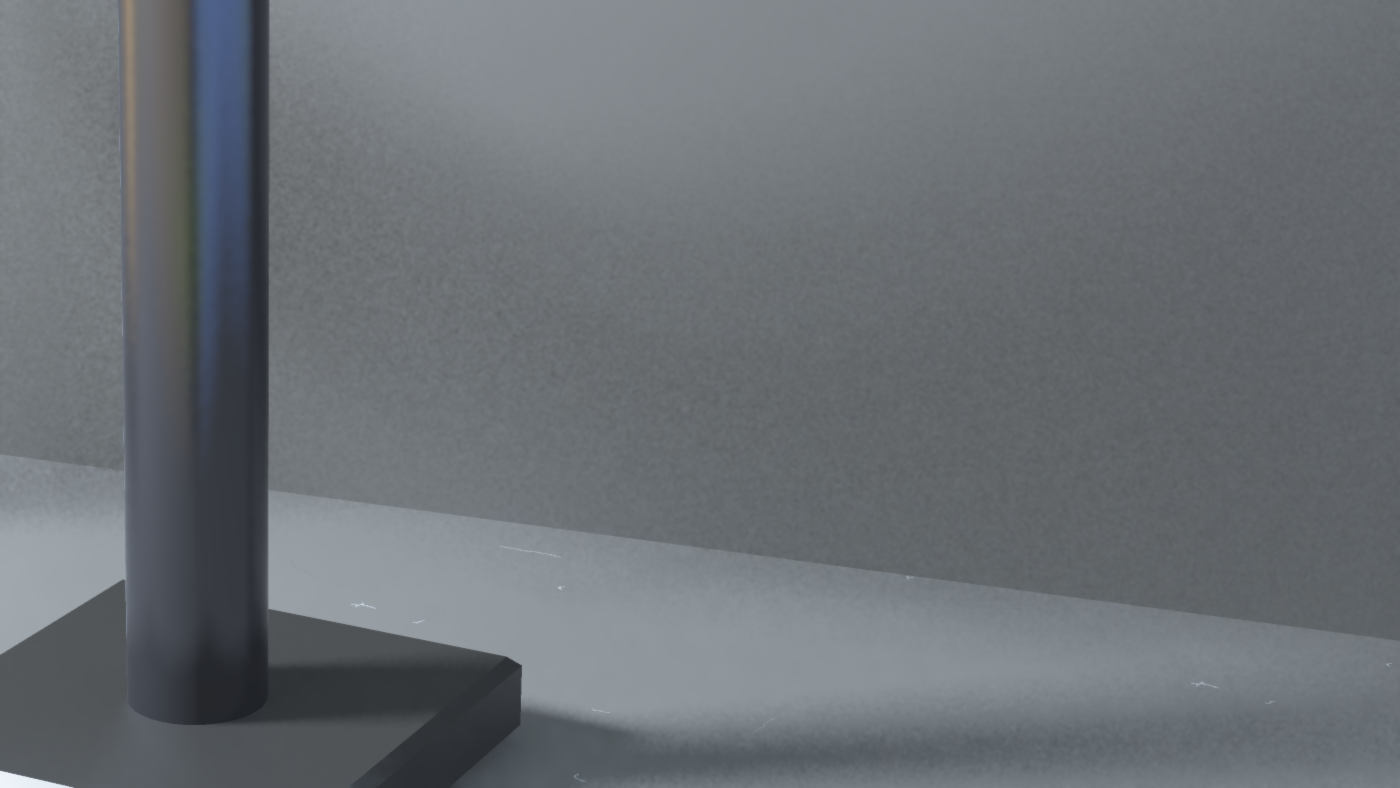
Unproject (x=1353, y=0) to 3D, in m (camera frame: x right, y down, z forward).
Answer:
(0.117, -0.071, 0.563)

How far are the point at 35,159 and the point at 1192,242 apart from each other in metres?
0.234

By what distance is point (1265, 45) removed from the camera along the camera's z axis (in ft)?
1.869

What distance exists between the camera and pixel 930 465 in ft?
1.999

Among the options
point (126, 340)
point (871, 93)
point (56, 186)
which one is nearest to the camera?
point (126, 340)

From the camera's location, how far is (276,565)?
60.7 cm

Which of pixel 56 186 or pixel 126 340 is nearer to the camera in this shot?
pixel 126 340

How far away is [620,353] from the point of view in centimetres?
61.9

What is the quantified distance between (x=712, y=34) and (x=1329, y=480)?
0.143m

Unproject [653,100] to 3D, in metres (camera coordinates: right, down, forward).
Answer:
(-0.009, -0.056, 0.602)

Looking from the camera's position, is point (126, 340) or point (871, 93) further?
point (871, 93)

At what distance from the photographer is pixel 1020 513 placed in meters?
0.608

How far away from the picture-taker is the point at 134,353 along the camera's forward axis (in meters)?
0.484

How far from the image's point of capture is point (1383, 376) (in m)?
0.582

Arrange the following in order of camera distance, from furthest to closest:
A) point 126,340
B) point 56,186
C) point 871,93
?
1. point 56,186
2. point 871,93
3. point 126,340

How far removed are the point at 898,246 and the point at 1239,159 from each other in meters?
0.067

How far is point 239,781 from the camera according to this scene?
0.481 metres

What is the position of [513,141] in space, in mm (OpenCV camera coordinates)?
(-36, -49, 611)

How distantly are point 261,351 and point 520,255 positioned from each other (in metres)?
0.135

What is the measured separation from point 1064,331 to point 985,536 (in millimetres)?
45

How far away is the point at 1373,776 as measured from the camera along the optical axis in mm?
537
